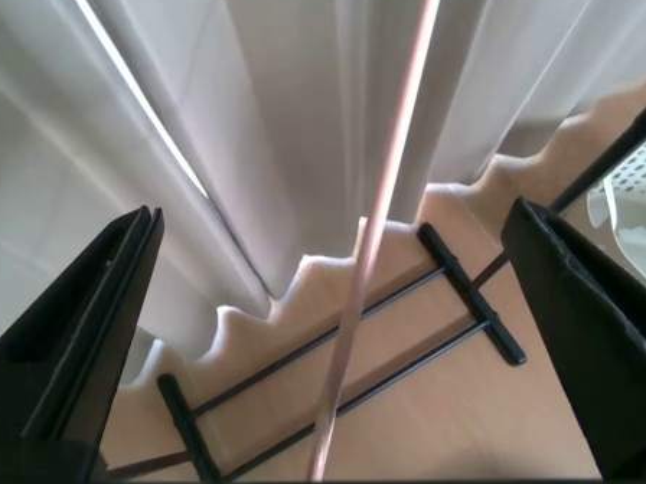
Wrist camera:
1. Work out how far the spot at pixel <356, 471> is from the camera's viewpoint. I need it in centimetres.
105.0
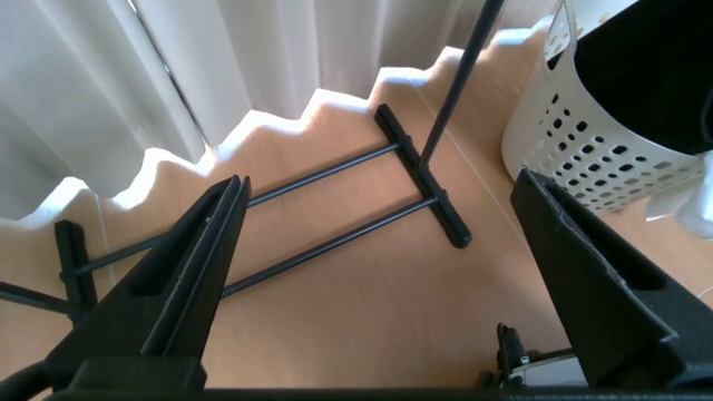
2. Work out how far the spot at pixel <286, 240> is from the camera's viewpoint. I need it in centimetres.
78.0
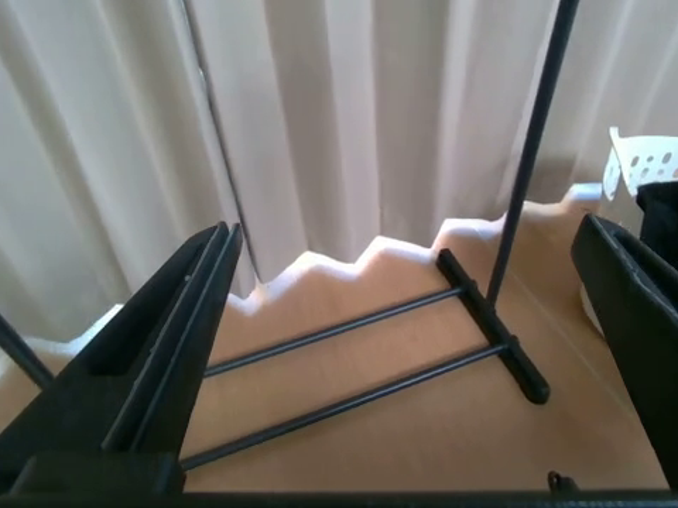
3. Work out how far the spot at pixel <110, 270> is from the camera's viewpoint. I need it in centimetres.
86.5
